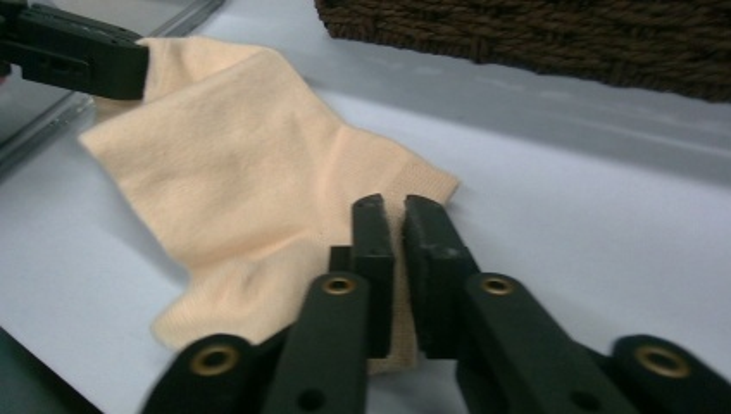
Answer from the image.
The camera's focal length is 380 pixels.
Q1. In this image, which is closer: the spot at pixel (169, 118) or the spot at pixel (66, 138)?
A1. From the camera's viewpoint, the closer of the spot at pixel (169, 118) and the spot at pixel (66, 138) is the spot at pixel (169, 118).

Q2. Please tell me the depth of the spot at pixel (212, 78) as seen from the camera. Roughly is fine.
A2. The depth of the spot at pixel (212, 78) is 132 millimetres.

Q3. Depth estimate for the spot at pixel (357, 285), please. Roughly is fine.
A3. In this image, the depth of the spot at pixel (357, 285) is roughly 70 millimetres.

